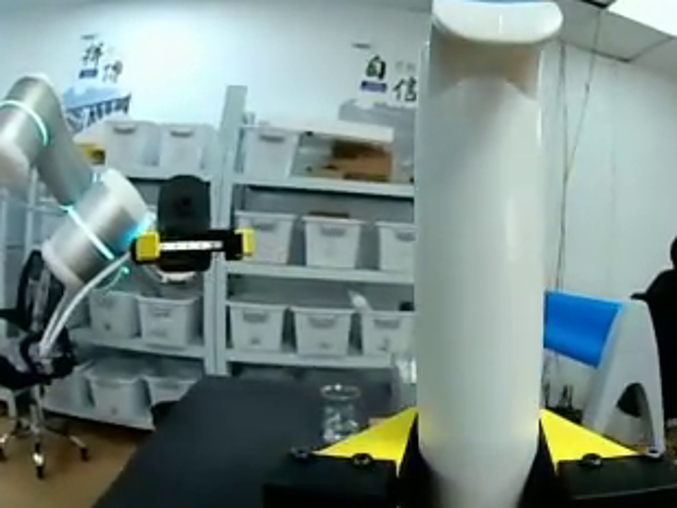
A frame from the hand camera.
Operator: How far does the point at (x=182, y=248) sit from the point at (x=546, y=388) (feet)?
Robot: 9.2
Operator: I'd like the distance from the camera to the point at (x=323, y=66). Answer in feet.
Robot: 8.9
Operator: Estimate how far from the lens the point at (x=147, y=445) is. Answer in feet.
Robot: 2.0
Operator: Depth check: is the point at (x=134, y=344) in front of the point at (x=546, y=388) from the camera's point of view? Return a boolean.
Robot: true
Operator: Which is farther from the spot the photo was taken from, the point at (x=182, y=248) or the point at (x=345, y=252)?
Robot: point at (x=345, y=252)
